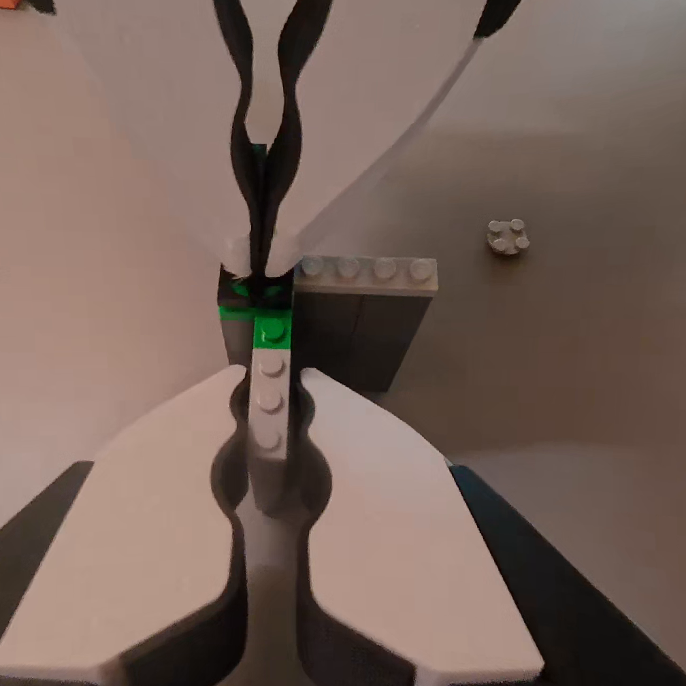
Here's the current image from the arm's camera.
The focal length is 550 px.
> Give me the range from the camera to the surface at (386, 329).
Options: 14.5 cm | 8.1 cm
14.5 cm
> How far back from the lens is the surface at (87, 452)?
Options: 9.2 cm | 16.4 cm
16.4 cm
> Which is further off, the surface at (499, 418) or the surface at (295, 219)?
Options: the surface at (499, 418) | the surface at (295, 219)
the surface at (499, 418)
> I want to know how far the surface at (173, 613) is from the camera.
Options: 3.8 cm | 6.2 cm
6.2 cm
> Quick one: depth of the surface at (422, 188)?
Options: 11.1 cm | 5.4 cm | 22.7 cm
22.7 cm
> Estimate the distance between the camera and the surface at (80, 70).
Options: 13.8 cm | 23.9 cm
23.9 cm
